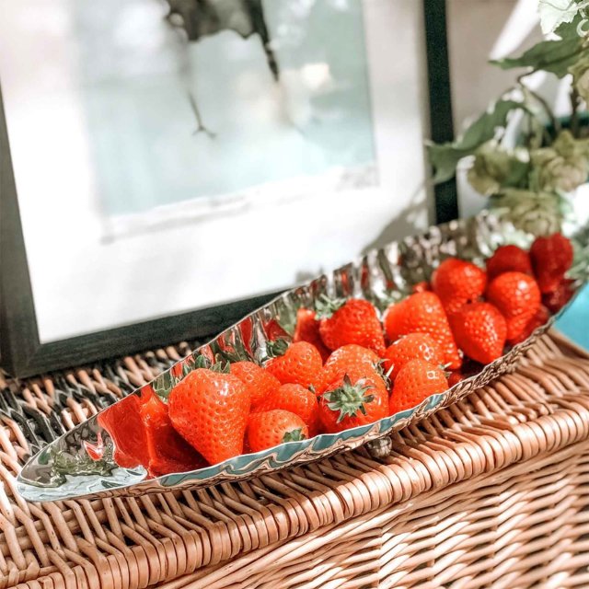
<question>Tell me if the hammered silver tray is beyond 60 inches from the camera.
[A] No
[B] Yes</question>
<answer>A</answer>
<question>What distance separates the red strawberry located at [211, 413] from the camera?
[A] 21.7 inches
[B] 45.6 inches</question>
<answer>A</answer>
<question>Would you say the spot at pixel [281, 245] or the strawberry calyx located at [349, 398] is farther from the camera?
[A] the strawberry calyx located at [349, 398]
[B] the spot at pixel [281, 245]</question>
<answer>B</answer>
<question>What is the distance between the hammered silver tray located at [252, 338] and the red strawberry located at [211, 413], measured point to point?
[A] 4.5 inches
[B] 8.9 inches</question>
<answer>A</answer>
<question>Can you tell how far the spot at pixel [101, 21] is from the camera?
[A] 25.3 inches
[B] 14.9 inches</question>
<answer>A</answer>
